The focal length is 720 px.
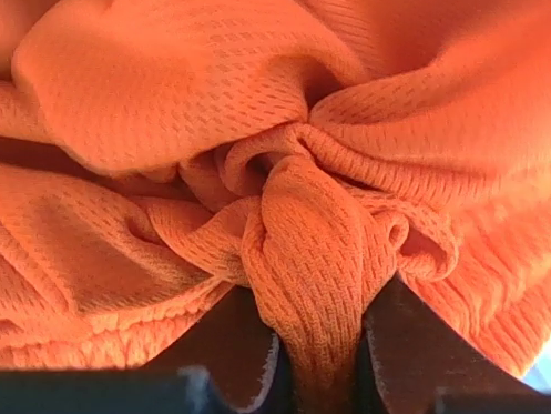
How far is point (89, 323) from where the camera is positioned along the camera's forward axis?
0.427ft

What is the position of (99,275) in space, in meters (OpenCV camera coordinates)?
(-0.030, 0.012, 0.129)

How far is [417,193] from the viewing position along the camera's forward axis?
0.123m

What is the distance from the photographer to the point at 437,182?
0.408 feet

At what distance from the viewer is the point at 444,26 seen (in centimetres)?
13.5

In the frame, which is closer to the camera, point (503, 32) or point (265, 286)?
point (265, 286)

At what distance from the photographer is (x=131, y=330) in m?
0.134

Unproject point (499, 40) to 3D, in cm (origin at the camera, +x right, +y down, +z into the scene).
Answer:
(4.2, -3.1, 12.9)

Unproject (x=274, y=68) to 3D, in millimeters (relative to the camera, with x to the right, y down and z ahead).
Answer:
(0, -23, 117)

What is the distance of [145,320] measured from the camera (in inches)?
5.19

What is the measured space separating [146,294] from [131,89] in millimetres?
36

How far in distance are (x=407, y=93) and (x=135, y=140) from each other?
47mm

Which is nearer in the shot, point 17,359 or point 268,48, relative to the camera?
point 268,48

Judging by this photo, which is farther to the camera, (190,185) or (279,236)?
(190,185)

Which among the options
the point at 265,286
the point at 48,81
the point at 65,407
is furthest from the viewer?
the point at 48,81

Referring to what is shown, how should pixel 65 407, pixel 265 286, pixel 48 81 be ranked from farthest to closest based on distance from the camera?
pixel 48 81
pixel 265 286
pixel 65 407

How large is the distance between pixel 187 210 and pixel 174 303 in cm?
1.6

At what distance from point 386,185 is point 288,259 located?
2.8cm

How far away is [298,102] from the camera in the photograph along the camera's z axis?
12.1cm

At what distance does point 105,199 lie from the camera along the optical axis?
129 millimetres

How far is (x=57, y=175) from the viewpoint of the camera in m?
0.131

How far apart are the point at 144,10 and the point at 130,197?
34 millimetres
